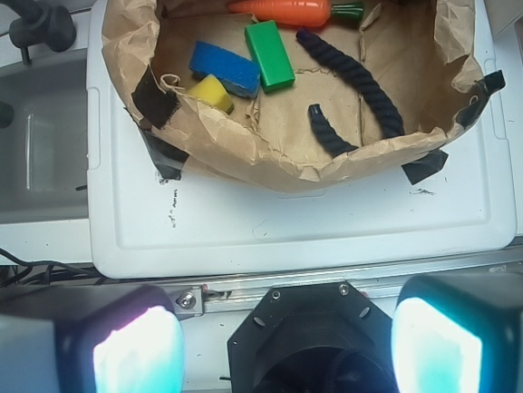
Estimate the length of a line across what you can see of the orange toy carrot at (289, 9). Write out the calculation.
Real size ≈ 12.6 cm
Edge pixels: (229, 9), (363, 9)
Apparent size = 363 − 229 = 134 px
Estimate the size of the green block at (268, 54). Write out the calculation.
Real size ≈ 6.3 cm
Edge pixels: (258, 24), (280, 88)
Apparent size = √((280 − 258)² + (88 − 24)²) = 68 px
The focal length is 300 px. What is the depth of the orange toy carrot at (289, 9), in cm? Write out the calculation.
Distance = focal length × real size ÷ apparent size = 300 × 12.6 ÷ 134 = 28.2 cm
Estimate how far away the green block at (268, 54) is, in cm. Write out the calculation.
Distance = focal length × real size ÷ apparent size = 300 × 6.3 ÷ 68 = 27.8 cm
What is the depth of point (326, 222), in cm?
28.2
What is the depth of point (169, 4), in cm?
26.6
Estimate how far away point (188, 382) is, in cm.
27.7
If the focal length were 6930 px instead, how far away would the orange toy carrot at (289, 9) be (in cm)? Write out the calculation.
Distance = focal length × real size ÷ apparent size = 6930 × 12.6 ÷ 134 = 651.6 cm
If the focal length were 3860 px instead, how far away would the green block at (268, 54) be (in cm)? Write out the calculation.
Distance = focal length × real size ÷ apparent size = 3860 × 6.3 ÷ 68 = 357.6 cm
